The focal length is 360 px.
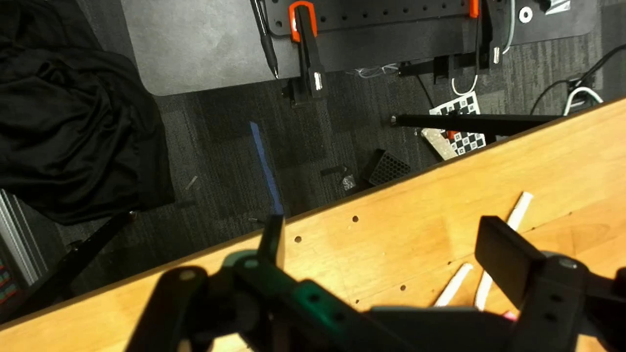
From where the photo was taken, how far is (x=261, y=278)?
0.107 meters

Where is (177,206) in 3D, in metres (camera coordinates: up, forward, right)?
(-0.103, 1.327, -0.507)

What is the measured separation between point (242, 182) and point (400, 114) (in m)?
0.681

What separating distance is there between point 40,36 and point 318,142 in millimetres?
955

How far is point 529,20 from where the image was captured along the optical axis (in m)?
0.479

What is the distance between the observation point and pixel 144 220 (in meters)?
1.314

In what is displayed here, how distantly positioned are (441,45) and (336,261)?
0.315m

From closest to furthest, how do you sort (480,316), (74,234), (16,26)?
(480,316) → (16,26) → (74,234)

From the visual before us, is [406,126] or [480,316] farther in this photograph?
[406,126]

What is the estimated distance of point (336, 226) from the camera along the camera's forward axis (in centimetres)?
47.3

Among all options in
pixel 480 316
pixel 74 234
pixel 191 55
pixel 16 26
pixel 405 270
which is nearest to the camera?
pixel 480 316

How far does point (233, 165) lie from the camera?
1.339 metres

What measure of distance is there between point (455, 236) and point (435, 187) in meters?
0.082

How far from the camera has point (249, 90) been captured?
1296 mm

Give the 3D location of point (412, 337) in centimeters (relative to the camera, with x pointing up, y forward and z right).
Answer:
(-3.8, 8.5, 2.3)

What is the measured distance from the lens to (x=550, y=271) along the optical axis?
0.110 meters

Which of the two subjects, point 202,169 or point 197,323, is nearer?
point 197,323

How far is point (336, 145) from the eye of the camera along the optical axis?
1410 mm

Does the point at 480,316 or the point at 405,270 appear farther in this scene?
the point at 405,270

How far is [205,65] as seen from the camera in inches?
16.35

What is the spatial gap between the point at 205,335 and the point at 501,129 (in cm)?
91.1

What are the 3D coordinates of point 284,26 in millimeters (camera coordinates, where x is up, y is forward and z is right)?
(175, 414, -34)

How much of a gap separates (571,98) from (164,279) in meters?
1.969
